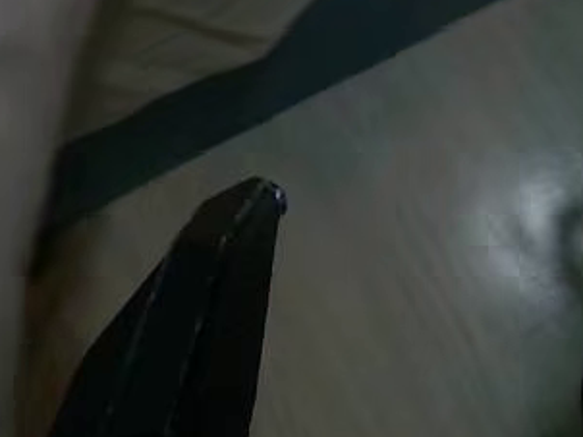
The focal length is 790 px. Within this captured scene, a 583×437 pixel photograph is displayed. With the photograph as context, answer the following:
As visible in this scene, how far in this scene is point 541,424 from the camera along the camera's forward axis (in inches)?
25.53

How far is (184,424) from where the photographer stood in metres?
0.076

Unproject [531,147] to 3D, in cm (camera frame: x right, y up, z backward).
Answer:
(21.3, 6.2, -67.9)

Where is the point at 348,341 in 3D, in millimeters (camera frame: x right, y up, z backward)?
(51, -104, -696)

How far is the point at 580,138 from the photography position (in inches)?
26.38

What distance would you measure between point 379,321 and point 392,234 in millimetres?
75

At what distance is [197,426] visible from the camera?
79mm

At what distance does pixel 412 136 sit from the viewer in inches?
27.48

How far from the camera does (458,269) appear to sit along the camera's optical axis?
68.3 centimetres

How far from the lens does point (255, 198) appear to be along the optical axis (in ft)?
0.346

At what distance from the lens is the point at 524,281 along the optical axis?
67.1cm

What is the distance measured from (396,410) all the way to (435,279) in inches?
4.48

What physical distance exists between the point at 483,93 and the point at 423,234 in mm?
138

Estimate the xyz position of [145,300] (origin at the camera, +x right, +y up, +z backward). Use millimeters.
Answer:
(-15, -8, -87)

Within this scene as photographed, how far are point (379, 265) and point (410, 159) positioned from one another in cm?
9.7

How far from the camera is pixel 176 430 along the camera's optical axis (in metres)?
0.074
